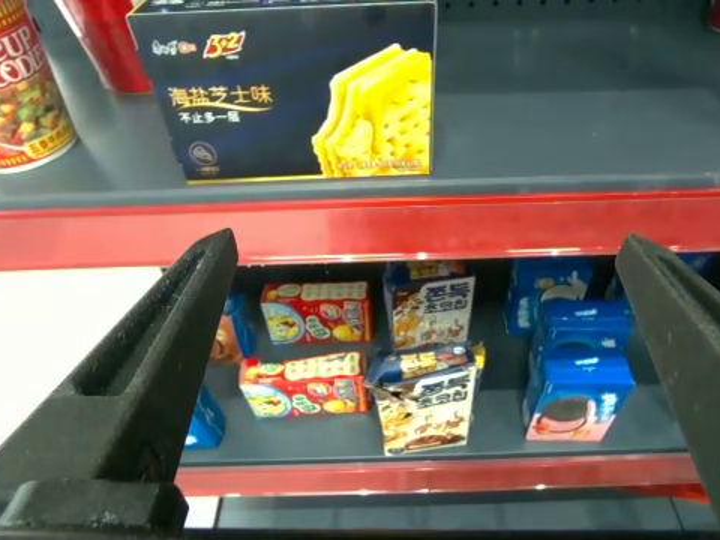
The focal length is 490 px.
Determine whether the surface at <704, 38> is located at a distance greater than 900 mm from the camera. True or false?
False
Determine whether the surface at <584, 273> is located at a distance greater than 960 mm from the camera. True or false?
False
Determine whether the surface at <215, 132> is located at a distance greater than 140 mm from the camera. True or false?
True
